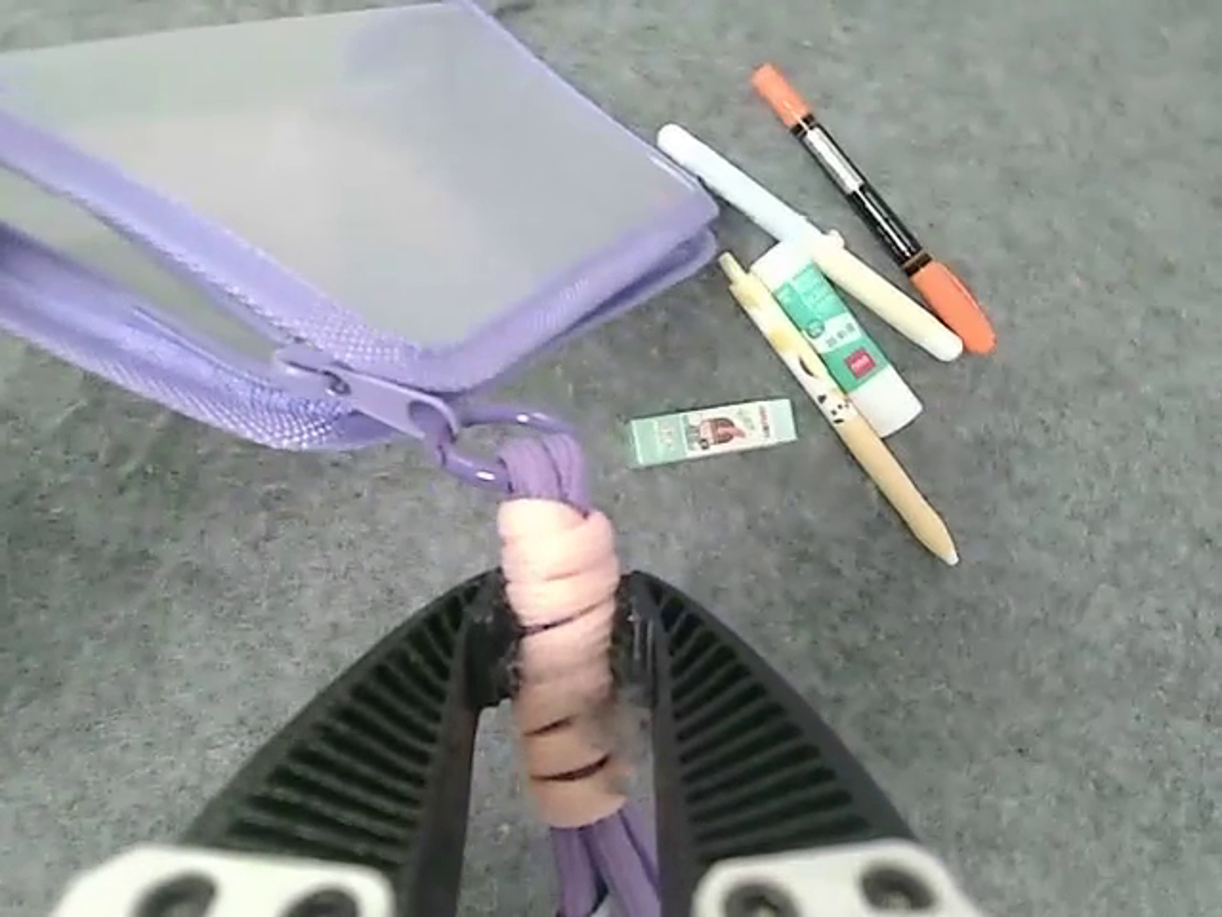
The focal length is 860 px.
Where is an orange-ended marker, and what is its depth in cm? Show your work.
Position in the image: (944, 291)
Opposite edges: (754, 74), (992, 348)
Apparent size = √((992 - 754)² + (348 - 74)²) = 363 px
True size ≈ 13.8 cm
Distance = focal length × true size / apparent size = 860 × 13.8 / 363 = 32.7 cm
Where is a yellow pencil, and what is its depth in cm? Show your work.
Position in the image: (860, 438)
Opposite edges: (722, 257), (954, 563)
Apparent size = √((954 - 722)² + (563 - 257)²) = 384 px
True size ≈ 14.0 cm
Distance = focal length × true size / apparent size = 860 × 14.0 / 384 = 31.4 cm
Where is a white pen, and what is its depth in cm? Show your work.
Position in the image: (697, 157)
Opposite edges: (663, 128), (960, 353)
Apparent size = √((960 - 663)² + (353 - 128)²) = 373 px
True size ≈ 13.9 cm
Distance = focal length × true size / apparent size = 860 × 13.9 / 373 = 32.0 cm
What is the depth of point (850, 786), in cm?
8.7
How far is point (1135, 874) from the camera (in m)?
0.313
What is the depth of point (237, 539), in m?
0.280
